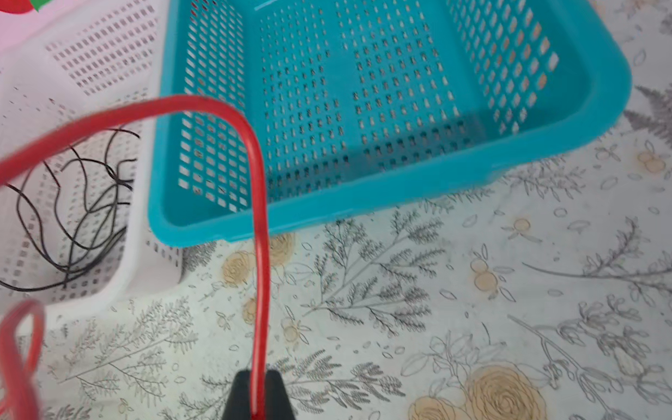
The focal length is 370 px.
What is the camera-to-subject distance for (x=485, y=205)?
0.282 m

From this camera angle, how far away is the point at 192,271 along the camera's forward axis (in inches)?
12.97

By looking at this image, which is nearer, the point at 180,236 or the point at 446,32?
the point at 180,236

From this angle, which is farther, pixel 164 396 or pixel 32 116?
pixel 32 116

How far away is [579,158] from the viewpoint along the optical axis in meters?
0.278

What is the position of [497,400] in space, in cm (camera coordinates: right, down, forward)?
(8.8, 10.1, 24.3)

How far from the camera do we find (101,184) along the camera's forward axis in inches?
15.66

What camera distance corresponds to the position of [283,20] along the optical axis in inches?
16.10

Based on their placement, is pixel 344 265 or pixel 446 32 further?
pixel 446 32

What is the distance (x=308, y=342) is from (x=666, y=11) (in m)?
0.329

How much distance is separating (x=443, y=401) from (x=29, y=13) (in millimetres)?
653

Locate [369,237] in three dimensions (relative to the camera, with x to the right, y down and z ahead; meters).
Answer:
(0.022, 0.019, 0.296)

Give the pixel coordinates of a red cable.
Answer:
(255, 205)

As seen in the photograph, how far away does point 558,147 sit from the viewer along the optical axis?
177 mm

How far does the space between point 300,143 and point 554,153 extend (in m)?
0.208

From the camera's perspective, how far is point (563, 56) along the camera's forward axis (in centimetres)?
20.0

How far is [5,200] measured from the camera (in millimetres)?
343

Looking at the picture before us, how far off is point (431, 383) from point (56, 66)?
1.748 ft
